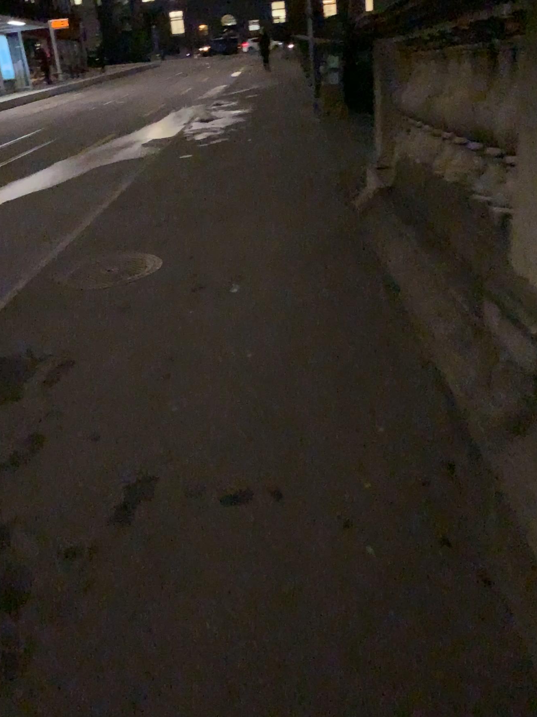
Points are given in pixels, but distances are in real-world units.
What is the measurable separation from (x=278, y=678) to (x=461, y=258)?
1.68 m

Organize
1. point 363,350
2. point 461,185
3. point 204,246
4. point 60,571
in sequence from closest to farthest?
point 60,571 < point 461,185 < point 363,350 < point 204,246

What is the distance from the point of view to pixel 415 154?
3615 millimetres

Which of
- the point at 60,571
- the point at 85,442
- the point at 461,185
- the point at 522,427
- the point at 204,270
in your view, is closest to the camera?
the point at 522,427

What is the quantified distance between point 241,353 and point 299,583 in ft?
4.96

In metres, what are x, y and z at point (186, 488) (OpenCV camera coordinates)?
(-0.28, 0.44, 2.18)

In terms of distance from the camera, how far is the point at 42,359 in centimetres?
328

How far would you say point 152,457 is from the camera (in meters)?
2.38

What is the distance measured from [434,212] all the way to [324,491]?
169cm

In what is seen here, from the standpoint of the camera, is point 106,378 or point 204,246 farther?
point 204,246

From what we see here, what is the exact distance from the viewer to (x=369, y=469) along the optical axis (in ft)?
7.03

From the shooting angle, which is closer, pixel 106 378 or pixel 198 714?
pixel 198 714

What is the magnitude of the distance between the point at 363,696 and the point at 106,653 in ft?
2.12

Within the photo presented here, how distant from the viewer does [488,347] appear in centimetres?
193

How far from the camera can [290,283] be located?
386 cm

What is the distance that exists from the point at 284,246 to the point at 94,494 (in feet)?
8.88

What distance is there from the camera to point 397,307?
10.7 ft

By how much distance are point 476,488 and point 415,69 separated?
287cm

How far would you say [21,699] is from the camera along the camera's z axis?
4.99 feet

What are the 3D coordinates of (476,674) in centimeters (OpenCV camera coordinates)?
(46, 70, 143)

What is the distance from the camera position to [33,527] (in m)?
2.10

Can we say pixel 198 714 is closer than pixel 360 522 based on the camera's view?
Yes

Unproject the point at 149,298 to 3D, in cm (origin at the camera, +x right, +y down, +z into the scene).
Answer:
(-72, -36, 391)
